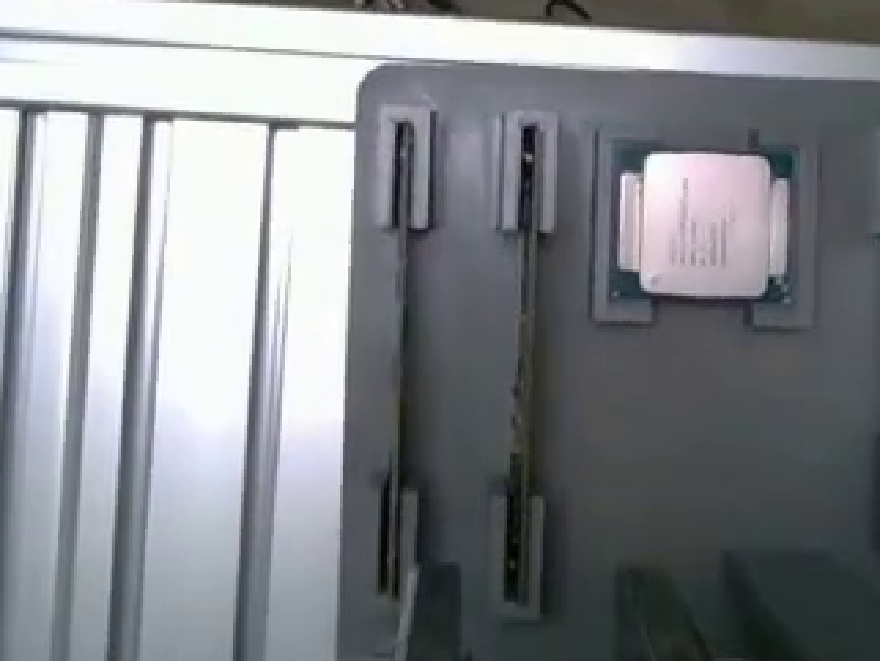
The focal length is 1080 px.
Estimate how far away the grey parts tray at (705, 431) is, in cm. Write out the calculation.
Actual size: about 16.2 cm
Opposite edges: (697, 615), (720, 80)
Size in pixels = sqrt((720 - 697)^2 + (615 - 80)^2) = 535 px
Distance = focal length * actual size / size in pixels = 1080 * 16.2 / 535 = 32.7 cm
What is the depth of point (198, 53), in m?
0.341
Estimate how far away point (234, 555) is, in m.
0.335
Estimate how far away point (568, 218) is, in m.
0.327
